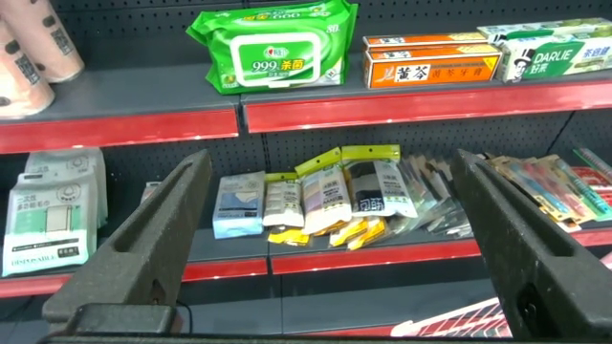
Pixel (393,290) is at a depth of 43 in.
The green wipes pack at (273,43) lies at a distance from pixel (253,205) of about 19 in.
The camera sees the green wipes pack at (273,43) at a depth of 16 in.
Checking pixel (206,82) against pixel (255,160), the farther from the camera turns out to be pixel (255,160).
